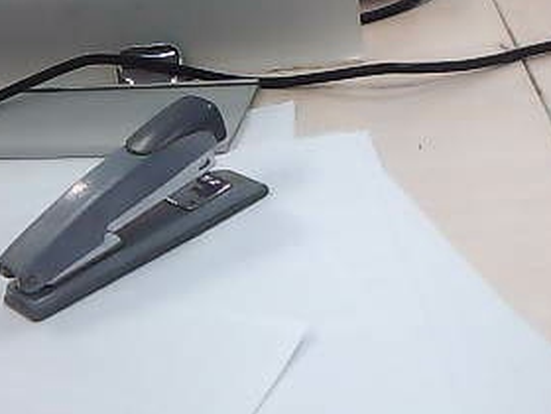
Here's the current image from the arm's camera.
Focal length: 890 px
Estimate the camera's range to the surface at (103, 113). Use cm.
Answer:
56.3 centimetres, roughly.
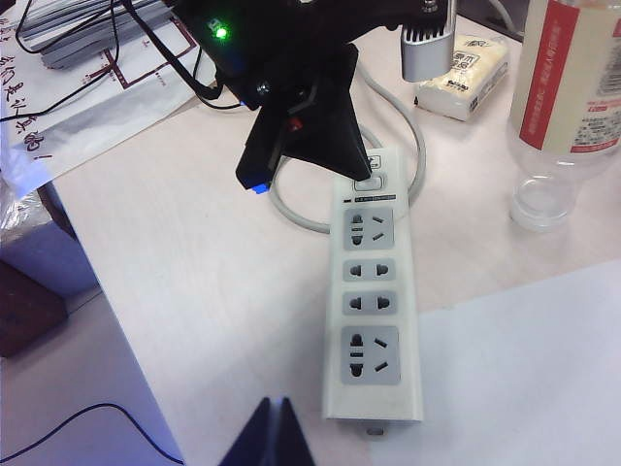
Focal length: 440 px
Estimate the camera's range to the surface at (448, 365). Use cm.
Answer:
28.4 centimetres, roughly.
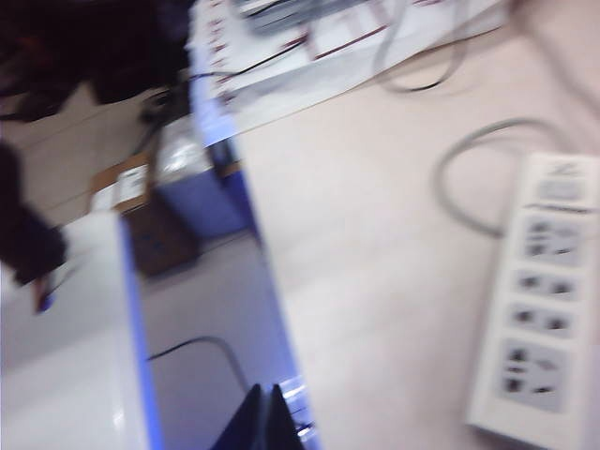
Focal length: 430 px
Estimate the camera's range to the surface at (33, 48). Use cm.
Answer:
28.5 centimetres, roughly.
